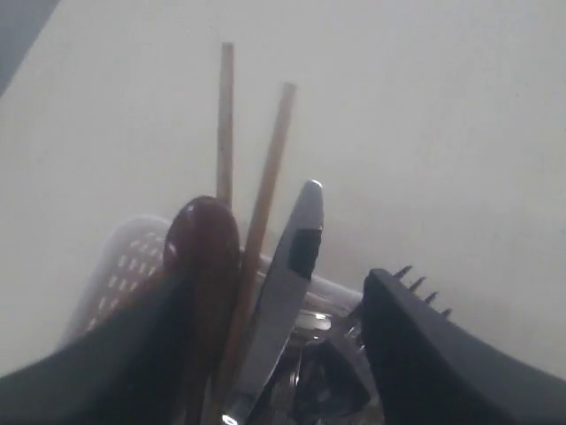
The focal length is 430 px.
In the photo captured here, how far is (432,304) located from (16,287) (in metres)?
0.298

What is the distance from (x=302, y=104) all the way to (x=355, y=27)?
69 mm

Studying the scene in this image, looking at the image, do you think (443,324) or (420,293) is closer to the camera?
(443,324)

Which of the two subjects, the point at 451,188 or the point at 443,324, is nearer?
the point at 443,324

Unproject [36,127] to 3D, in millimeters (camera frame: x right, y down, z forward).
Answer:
(-212, -57, 381)

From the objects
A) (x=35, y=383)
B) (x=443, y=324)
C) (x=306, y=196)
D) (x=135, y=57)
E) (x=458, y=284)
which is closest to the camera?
(x=35, y=383)

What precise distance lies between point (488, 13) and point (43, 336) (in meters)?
0.373

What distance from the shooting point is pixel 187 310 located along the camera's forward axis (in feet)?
0.359

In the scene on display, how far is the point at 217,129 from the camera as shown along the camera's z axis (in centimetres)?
31.9

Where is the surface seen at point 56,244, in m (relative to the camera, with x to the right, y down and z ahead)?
(-0.170, 0.039, 0.332)

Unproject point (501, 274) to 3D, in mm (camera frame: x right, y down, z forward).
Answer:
(117, 43, 232)

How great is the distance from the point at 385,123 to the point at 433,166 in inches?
1.66

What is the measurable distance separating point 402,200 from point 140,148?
0.659 ft

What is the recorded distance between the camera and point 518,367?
0.070 meters

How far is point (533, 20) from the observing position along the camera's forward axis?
0.275 meters

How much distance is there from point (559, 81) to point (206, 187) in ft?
0.752

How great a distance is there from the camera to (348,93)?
0.297 m

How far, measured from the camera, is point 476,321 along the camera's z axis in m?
0.228

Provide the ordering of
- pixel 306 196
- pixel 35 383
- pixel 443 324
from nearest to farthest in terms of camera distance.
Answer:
pixel 35 383 → pixel 443 324 → pixel 306 196

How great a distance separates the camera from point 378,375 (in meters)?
0.106

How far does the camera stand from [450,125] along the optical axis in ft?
0.880

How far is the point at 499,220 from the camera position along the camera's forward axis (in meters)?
0.241

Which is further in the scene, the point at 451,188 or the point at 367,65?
the point at 367,65
